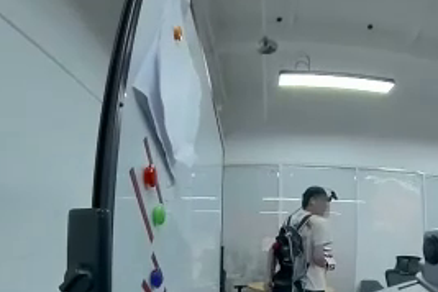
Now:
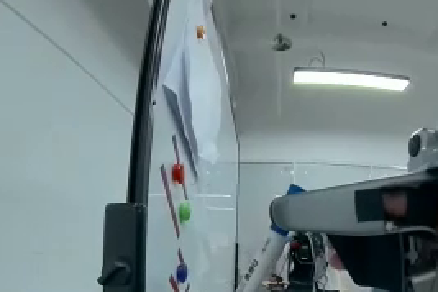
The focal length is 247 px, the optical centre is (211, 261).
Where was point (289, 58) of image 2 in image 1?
[275, 61]
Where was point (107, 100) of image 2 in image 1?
[92, 103]
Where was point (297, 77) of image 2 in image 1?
[283, 80]
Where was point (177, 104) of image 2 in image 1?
[149, 106]
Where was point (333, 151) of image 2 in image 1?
[319, 154]
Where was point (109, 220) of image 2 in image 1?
[71, 225]
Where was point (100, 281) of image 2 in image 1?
[62, 288]
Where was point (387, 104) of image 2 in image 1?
[372, 106]
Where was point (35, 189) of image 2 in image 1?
[17, 193]
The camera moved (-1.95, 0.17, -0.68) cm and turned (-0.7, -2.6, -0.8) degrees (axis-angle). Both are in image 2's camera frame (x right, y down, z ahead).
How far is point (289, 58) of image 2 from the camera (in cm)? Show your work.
Same point in image 1: (275, 61)
Lens distortion: too large to triangulate
Depth ≈ 251.1 cm
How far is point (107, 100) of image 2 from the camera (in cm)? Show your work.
Same point in image 1: (92, 103)
Lens distortion: too large to triangulate
Depth ≈ 146.5 cm
